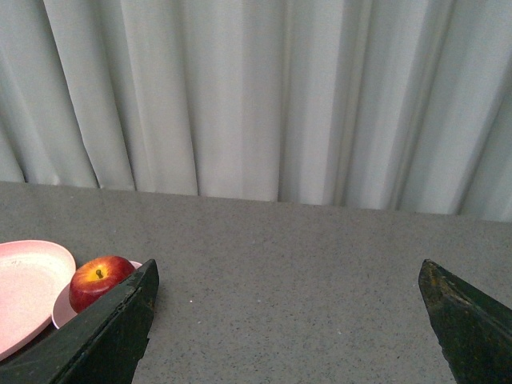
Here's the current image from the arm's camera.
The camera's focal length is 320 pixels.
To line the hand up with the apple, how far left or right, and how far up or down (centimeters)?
19.3cm to the left, 20.2cm down
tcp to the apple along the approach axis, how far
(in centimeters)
About 20.9cm
